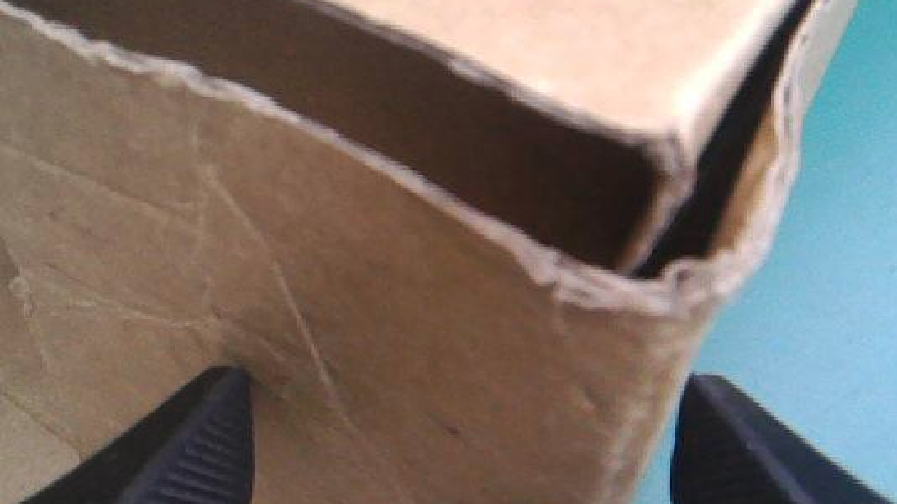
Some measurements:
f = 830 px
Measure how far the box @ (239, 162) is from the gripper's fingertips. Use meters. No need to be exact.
0.05 m.

